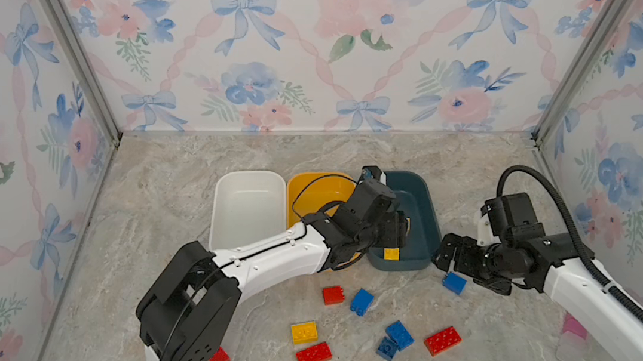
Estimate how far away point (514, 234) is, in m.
0.654
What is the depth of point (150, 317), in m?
0.512
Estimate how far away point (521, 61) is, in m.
1.091
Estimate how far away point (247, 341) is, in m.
0.878
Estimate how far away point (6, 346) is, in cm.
81.5
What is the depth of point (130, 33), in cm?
103.4
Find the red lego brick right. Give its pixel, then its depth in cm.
(449, 338), 86.2 cm
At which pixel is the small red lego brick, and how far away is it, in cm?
(332, 296), 93.7 cm
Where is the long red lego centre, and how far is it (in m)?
(308, 359), 0.838 m
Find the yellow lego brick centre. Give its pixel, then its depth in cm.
(304, 333), 88.2 cm
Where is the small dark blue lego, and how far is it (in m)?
(388, 349), 0.852 m
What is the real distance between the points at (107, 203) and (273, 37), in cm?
56.9
